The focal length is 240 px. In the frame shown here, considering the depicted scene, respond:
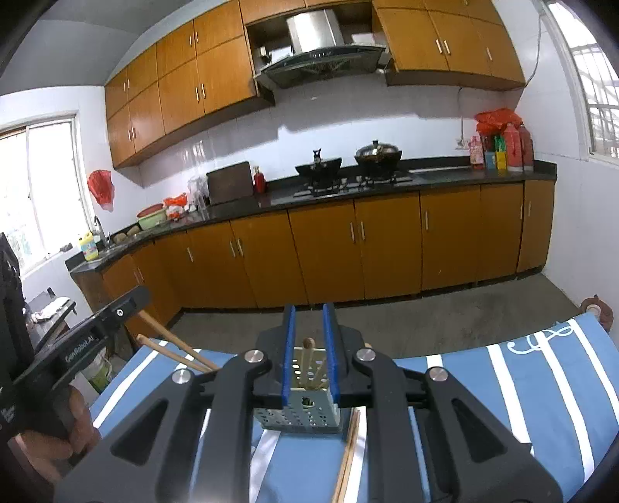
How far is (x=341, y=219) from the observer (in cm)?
131.9

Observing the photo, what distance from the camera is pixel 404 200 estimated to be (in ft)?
4.00

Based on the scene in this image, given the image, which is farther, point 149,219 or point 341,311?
point 149,219

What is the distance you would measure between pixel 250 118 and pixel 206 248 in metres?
1.10

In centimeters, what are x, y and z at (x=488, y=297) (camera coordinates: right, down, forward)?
(121.4, 30.3, 124.5)

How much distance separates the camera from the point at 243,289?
64.29 inches

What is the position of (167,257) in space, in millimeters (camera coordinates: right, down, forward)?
(-1105, 40, 1632)

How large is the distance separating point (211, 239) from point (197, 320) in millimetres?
747

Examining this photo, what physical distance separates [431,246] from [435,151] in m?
0.83

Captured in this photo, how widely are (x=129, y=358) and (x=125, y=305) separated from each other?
1.77 metres

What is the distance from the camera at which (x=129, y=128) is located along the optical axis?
145.1 cm

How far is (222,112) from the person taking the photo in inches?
56.25

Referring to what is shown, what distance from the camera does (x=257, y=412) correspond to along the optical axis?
277 millimetres

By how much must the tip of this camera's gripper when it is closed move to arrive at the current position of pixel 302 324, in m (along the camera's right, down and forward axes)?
(-0.037, 0.432, 1.363)

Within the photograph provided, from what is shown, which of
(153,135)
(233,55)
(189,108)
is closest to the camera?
(233,55)

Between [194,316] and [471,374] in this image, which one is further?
[194,316]

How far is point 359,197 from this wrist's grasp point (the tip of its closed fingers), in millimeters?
1208

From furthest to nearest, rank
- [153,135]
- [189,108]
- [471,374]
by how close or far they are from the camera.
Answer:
[153,135] → [189,108] → [471,374]

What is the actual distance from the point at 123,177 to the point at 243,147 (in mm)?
1345

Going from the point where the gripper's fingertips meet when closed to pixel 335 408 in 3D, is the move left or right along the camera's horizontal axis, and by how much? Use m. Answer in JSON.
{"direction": "right", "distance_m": 0.033}

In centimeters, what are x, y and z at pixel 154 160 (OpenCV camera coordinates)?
(-157.4, -94.2, 193.1)

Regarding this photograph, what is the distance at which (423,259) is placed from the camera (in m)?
1.34

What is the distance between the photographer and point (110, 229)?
1634 mm

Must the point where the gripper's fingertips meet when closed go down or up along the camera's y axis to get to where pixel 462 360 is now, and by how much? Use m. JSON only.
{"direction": "down", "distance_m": 0.162}

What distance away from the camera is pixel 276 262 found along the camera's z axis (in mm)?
1494

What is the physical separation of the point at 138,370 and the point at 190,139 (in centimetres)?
201.5
